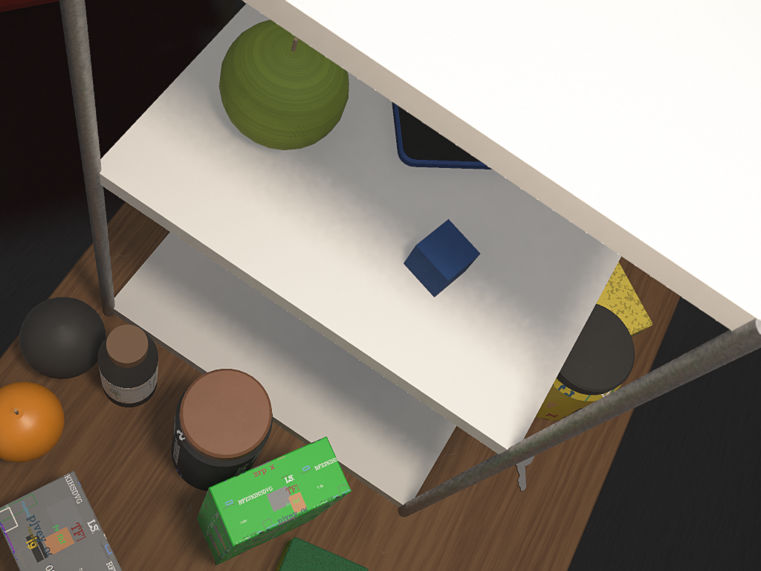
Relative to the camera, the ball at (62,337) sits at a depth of 0.70m.
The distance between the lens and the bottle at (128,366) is 0.67m.
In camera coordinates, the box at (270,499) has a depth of 0.59m.
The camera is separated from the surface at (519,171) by 0.33m.
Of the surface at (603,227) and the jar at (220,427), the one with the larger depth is the jar at (220,427).
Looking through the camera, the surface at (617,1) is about 0.36m away.
